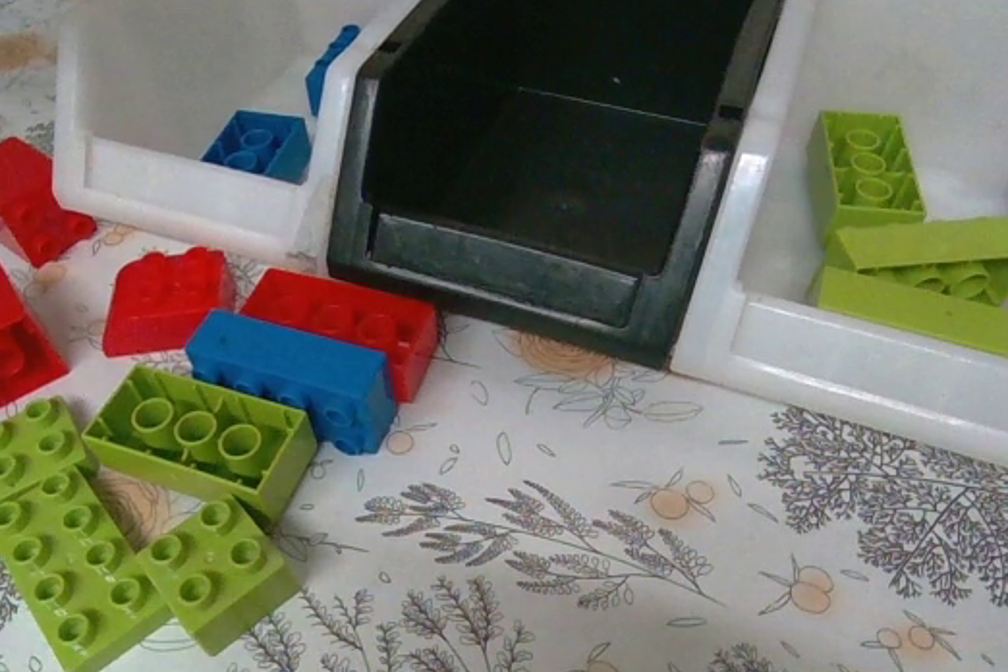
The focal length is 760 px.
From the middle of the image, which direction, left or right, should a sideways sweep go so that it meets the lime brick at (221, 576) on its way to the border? left
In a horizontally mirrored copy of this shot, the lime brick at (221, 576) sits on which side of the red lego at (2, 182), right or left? left
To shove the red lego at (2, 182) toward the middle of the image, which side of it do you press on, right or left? left
